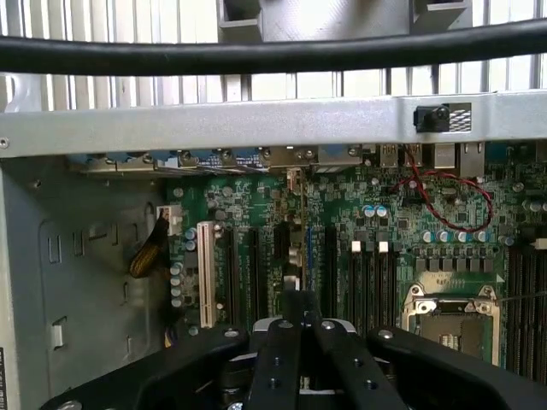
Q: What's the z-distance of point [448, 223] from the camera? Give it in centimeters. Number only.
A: 26.3
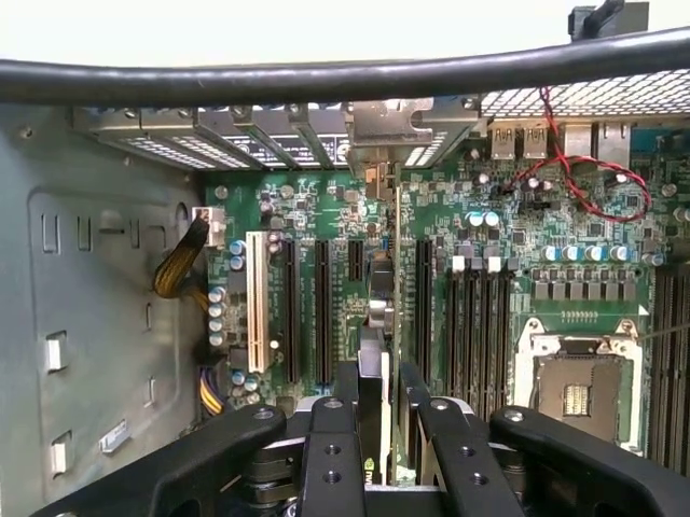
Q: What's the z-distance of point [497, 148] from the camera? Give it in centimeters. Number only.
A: 23.8
